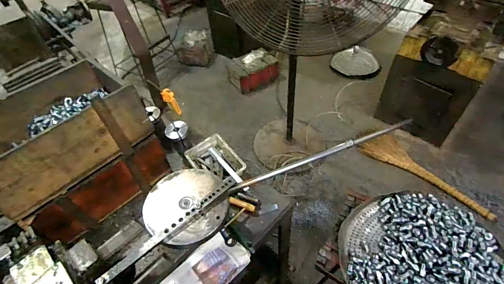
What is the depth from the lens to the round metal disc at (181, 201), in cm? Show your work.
Opposite edges: (142, 207), (228, 207)
Real size parallel to the image plane ~ 19.7 cm
Size in pixels = 228 - 142 = 86 px
Focal length ~ 280 px
Depth = focal length * real size / size in pixels = 280 * 19.7 / 86 = 64.1 cm
